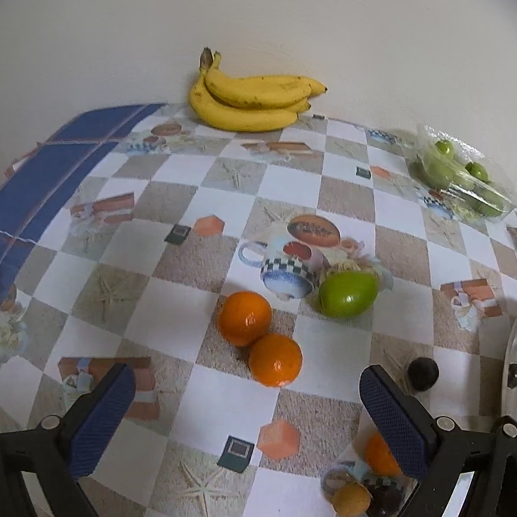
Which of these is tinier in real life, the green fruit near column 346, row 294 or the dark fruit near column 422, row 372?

the dark fruit

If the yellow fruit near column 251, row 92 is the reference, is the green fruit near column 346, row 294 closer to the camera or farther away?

closer

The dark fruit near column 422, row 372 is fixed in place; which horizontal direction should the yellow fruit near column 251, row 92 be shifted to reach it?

right

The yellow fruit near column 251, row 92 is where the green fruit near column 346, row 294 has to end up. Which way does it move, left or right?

left

